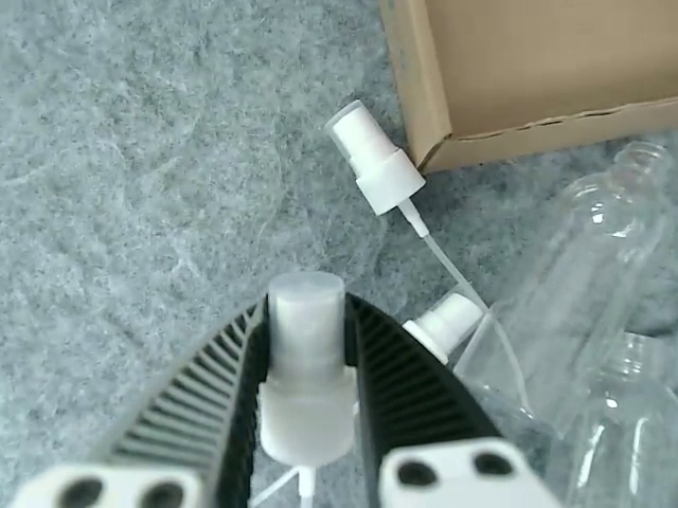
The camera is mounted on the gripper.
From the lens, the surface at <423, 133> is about 18.6 centimeters away.
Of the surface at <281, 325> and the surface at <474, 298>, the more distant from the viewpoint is the surface at <474, 298>.
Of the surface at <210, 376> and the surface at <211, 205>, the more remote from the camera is the surface at <211, 205>.
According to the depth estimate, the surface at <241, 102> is 22.2 centimeters from the camera.
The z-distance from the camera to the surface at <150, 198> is 21.9 centimeters.
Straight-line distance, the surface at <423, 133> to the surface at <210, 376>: 12.8 centimeters.
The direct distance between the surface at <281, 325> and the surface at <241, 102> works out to 13.8 centimeters.
